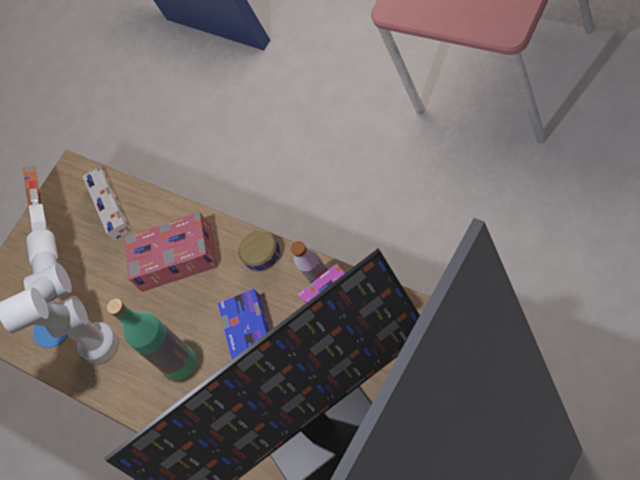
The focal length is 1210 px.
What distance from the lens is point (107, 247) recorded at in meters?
2.73

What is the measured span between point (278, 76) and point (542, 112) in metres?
0.85

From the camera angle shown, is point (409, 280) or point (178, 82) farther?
point (178, 82)

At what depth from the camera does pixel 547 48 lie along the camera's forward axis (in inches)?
138.11

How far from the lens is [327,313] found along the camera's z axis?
2015 millimetres

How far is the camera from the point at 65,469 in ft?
11.10

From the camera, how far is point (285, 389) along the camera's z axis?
6.934ft

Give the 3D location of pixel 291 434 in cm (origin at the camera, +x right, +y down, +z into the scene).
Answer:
(-5.3, 36.1, 224.1)

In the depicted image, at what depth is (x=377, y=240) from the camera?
3.40 metres

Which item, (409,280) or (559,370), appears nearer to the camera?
(559,370)

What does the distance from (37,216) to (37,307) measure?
30.1 centimetres

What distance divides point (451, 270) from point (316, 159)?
5.657 ft

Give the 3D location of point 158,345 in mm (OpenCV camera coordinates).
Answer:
(-318, 208, 2376)

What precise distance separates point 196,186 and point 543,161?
1054mm

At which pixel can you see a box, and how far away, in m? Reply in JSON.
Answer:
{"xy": [170, 252], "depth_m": 2.583}

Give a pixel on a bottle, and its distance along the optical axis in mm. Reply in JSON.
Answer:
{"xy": [154, 341], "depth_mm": 2360}

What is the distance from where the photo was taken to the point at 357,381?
224.0cm

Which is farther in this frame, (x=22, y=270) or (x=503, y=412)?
(x=22, y=270)

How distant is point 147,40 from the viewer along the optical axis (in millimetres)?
4024
